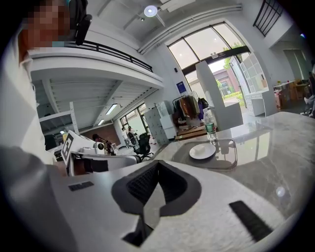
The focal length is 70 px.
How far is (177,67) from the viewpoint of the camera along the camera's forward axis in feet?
9.095

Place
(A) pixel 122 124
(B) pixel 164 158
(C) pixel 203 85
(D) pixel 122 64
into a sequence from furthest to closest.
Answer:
(A) pixel 122 124 → (C) pixel 203 85 → (D) pixel 122 64 → (B) pixel 164 158

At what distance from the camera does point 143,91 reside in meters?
3.638

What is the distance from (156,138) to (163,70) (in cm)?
334.4

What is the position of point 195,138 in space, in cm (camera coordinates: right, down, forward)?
(32.5, 13.6, 61.0)

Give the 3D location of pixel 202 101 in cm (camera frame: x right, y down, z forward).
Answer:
(159.6, -78.7, 243.2)

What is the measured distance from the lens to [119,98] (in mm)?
3208

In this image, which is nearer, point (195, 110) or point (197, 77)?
point (197, 77)

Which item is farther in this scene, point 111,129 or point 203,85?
point 111,129

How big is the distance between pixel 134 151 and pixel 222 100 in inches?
119.34

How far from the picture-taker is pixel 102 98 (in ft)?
8.091

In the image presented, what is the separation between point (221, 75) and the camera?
243.0 cm

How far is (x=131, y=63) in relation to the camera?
5.627 ft

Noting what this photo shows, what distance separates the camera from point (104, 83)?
5.941 feet

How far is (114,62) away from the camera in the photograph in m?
1.281

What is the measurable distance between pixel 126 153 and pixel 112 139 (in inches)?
88.14

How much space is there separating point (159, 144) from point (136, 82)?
2.883 meters
